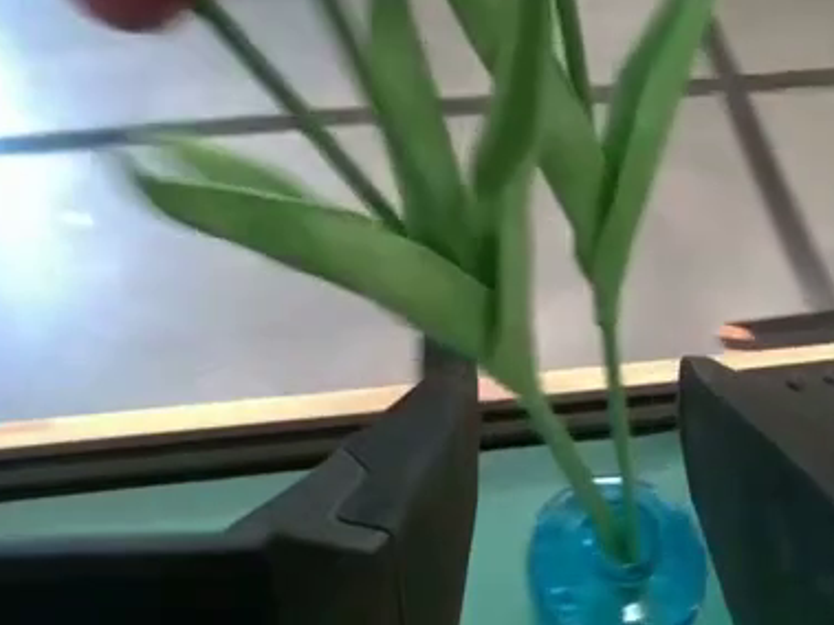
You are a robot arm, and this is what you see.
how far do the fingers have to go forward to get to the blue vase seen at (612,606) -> The blue vase seen at (612,606): 4.6 in.
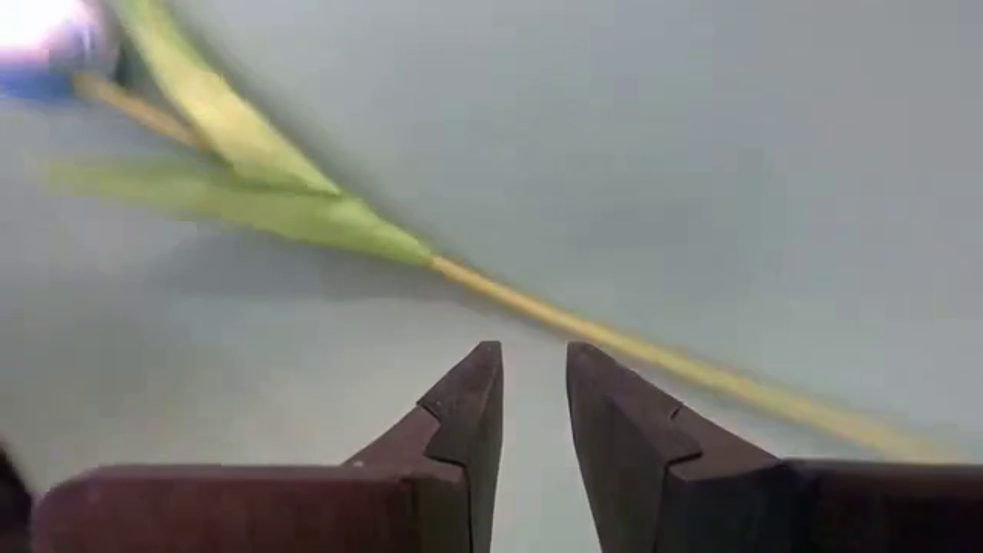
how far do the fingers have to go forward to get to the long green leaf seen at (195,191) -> The long green leaf seen at (195,191): 2.2 in.
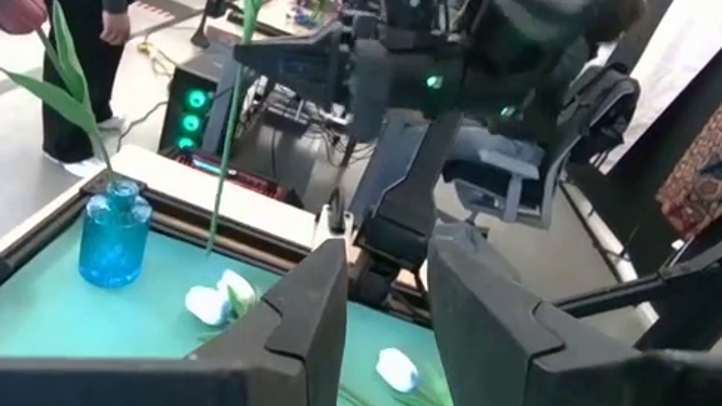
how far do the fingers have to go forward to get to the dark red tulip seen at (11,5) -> The dark red tulip seen at (11,5): 9.3 in.
